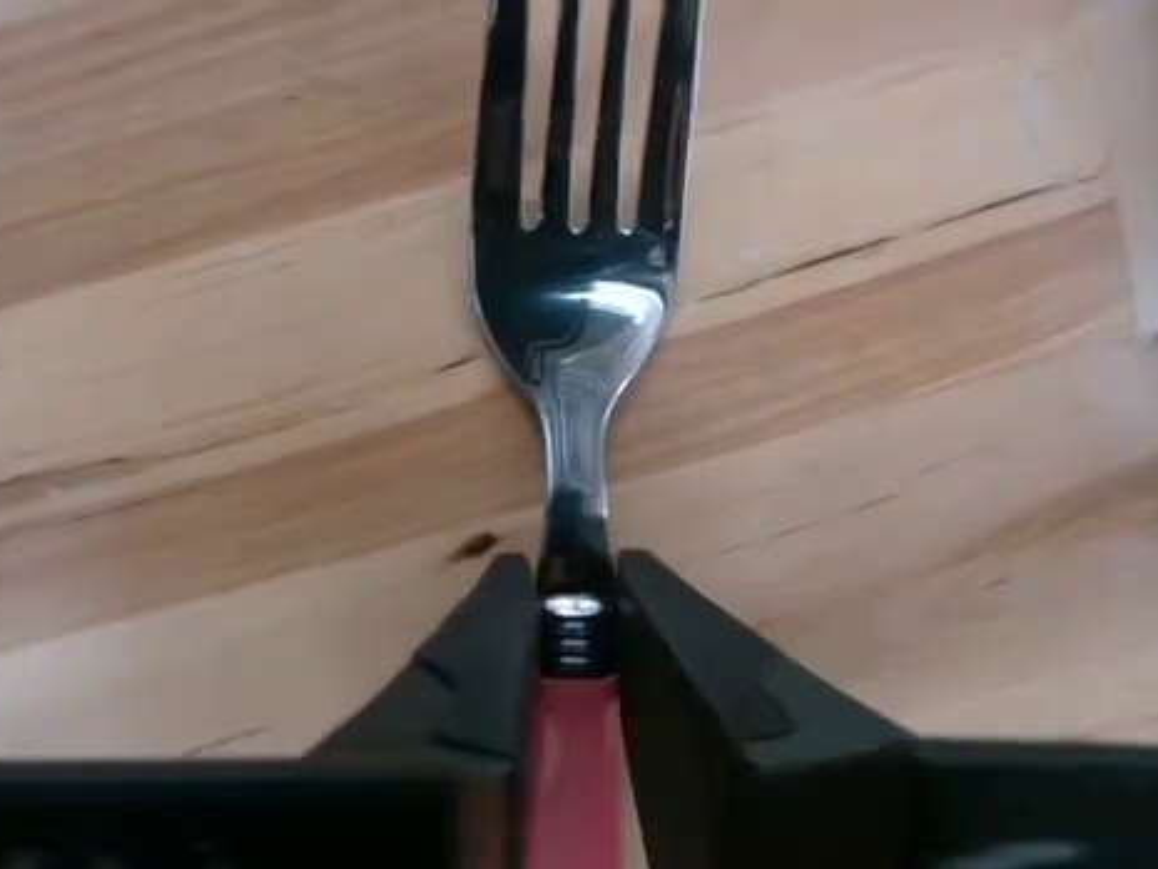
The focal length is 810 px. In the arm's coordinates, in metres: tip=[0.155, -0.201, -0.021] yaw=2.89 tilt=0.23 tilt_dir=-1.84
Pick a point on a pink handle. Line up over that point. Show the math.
Pink handle: at (576, 778)
Spot straight below the gripper: (572, 588)
Error right in the picture ≈ -0.001 m
Error up in the picture ≈ -0.020 m
Picture right, in the arm's axes = (cos(yaw), sin(yaw)) = (cos(2.89), sin(2.89)) = (-0.969, 0.249)
Picture up, in the arm's axes = (-sin(yaw), cos(yaw)) = (-0.249, -0.969)
Move = error right · picture right + error up · picture up = -0.001 · (-0.969, 0.249) + (-0.020) · (-0.249, -0.969) = (0.006, 0.019) m
Target = tip + move = (0.155, -0.201) + (0.006, 0.019) = (0.161, -0.182) m
Length of the move = √(0.006² + 0.019²) = 0.01992 m
Lined up already (within 0.02 m)? 0.01992 < 0.02, so yes
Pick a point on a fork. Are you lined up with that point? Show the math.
Fork: at (586, 275)
Spot straight below the gripper: (572, 588)
Error right in the picture ≈ 0.000 m
Error up in the picture ≈ 0.040 m
Picture right, in the arm's axes = (cos(yaw), sin(yaw)) = (cos(2.89), sin(2.89)) = (-0.969, 0.249)
Picture up, in the arm's axes = (-sin(yaw), cos(yaw)) = (-0.249, -0.969)
Move = error right · picture right + error up · picture up = 0.000 · (-0.969, 0.249) + 0.040 · (-0.249, -0.969) = (-0.010, -0.039) m
Target = tip + move = (0.155, -0.201) + (-0.010, -0.039) = (0.145, -0.240) m
Length of the move = √((-0.010)² + (-0.039)²) = 0.040 m
Lined up (within 0.02 m)? 0.040 ≥ 0.02, so no
